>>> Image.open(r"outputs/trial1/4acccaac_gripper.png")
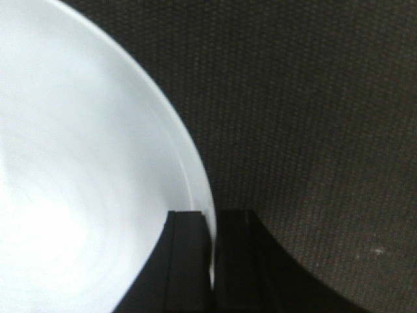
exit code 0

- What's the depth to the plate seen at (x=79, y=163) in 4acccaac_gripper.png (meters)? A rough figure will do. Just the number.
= 0.11
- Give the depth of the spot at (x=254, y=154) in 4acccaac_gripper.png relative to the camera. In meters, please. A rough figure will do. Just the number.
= 0.12
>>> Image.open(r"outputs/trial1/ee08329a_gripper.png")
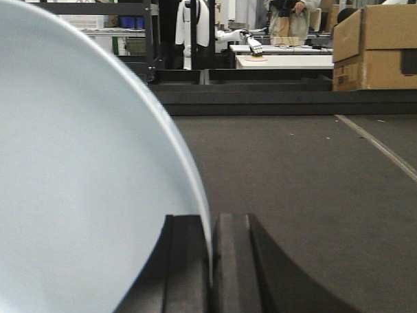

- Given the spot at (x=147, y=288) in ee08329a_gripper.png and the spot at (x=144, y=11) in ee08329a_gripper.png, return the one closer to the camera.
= spot at (x=147, y=288) in ee08329a_gripper.png
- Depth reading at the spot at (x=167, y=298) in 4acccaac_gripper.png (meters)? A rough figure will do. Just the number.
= 0.07
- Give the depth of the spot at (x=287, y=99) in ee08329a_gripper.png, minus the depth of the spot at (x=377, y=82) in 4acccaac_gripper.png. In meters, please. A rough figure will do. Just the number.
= 0.99
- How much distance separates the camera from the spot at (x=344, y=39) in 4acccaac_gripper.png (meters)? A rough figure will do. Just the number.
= 0.10
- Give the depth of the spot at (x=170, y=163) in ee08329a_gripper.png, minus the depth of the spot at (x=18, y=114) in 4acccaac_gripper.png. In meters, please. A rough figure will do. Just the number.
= 0.02
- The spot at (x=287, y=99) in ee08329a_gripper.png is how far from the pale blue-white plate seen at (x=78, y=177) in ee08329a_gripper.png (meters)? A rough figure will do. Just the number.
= 1.01
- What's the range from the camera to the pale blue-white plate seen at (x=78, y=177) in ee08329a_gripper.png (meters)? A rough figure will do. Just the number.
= 0.15
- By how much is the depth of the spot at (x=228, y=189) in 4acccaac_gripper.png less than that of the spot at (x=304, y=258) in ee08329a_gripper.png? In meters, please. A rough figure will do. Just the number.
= 0.39
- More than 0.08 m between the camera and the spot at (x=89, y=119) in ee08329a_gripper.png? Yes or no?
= Yes
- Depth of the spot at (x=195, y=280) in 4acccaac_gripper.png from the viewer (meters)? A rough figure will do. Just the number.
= 0.07
